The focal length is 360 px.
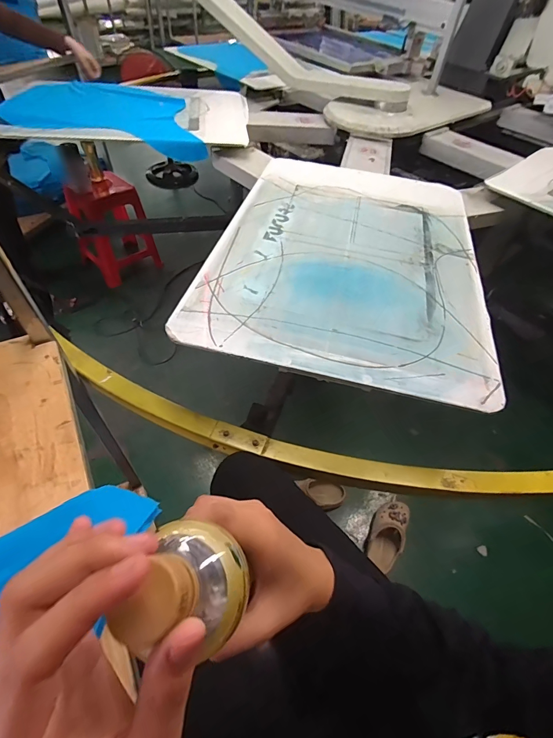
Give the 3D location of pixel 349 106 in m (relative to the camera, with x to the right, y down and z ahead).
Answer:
(0.286, -1.023, 1.402)

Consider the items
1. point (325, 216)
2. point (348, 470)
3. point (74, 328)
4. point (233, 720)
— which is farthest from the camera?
point (74, 328)

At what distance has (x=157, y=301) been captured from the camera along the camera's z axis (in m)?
2.24

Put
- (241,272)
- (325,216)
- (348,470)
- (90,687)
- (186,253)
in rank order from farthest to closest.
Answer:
(186,253) → (325,216) → (241,272) → (348,470) → (90,687)

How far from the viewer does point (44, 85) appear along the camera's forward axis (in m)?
1.36

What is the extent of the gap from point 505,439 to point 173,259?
192.2cm

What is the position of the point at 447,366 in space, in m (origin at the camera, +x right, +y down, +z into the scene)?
(0.303, -0.004, 0.635)

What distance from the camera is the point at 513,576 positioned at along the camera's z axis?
1.24 meters

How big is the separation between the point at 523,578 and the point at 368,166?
1491mm

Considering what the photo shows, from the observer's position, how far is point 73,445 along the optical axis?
52.6 cm

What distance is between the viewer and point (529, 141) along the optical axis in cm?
171.1

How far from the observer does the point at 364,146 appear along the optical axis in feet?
4.20

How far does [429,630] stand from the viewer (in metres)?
0.33

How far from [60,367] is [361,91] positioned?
5.060 ft

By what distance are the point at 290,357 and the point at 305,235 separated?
40.8 cm

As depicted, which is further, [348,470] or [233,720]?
[348,470]

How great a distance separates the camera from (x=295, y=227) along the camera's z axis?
0.90 meters

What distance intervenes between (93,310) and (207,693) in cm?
192.1

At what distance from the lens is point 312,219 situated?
36.87 inches

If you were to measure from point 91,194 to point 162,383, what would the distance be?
0.99 m

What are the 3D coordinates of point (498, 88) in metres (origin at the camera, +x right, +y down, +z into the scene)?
(0.947, -1.197, 1.536)

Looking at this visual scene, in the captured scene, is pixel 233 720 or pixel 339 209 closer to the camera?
pixel 233 720

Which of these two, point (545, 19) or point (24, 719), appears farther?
point (545, 19)
